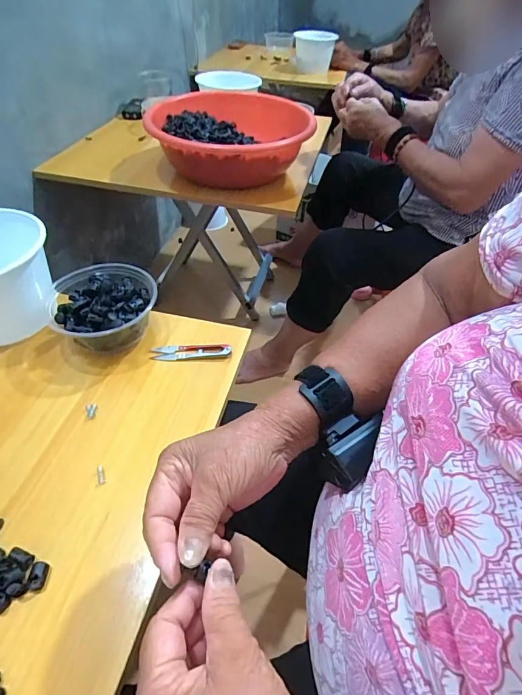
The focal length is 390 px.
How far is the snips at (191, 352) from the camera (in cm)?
49.9
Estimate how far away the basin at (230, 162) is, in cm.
85.6
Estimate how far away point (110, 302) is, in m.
0.470
